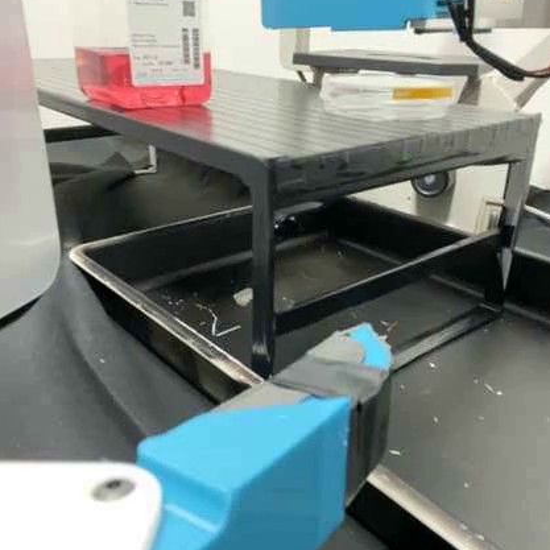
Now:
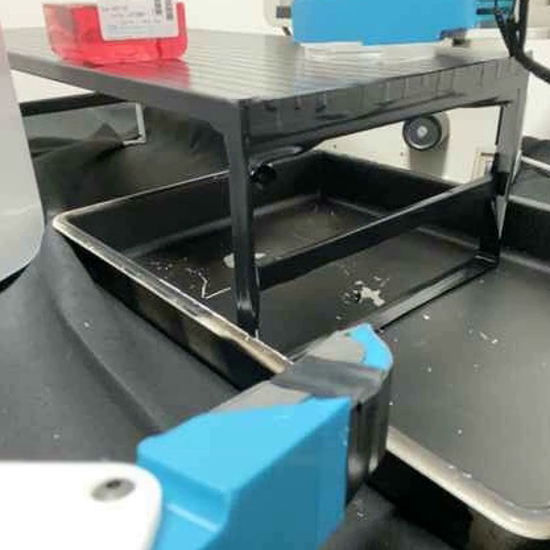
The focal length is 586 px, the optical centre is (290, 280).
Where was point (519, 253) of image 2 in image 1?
[522, 304]
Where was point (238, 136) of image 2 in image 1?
[264, 191]
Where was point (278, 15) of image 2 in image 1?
[295, 61]
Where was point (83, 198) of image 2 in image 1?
[97, 228]
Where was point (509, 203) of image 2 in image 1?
[514, 255]
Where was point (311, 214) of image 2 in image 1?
[319, 253]
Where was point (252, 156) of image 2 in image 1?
[277, 210]
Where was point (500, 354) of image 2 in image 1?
[504, 406]
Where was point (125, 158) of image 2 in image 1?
[137, 188]
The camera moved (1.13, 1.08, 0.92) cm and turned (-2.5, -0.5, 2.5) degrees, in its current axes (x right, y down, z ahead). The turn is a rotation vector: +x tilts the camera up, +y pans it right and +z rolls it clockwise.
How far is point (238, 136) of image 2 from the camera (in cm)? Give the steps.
Match in image 1: (264, 191)
Lens distortion: small
Corrected for the turn = (264, 191) rotated by (2.5, 0.5, -2.5) degrees = (264, 166)
Parallax in y = 166 − 136 = 30 px
Pixels from centre = 166 − 280 = -114 px
Depth = (focal length × move down − pixels from centre × move ahead) / parallax = (586 × 1.08 − (-114) × 0.92) / 30 = (632.88 − (-104.88)) / 30 = 737.76 / 30 = 24.6 cm
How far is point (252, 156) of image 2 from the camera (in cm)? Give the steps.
Match in image 1: (277, 210)
Lens distortion: small
Corrected for the turn = (277, 210) rotated by (2.5, 0.5, -2.5) degrees = (278, 184)
Parallax in y = 184 − 156 = 28 px
Pixels from centre = 184 − 280 = -96 px
Depth = (focal length × move down − pixels from centre × move ahead) / parallax = (586 × 1.08 − (-96) × 0.92) / 28 = (632.88 − (-88.32)) / 28 = 721.2 / 28 = 25.8 cm
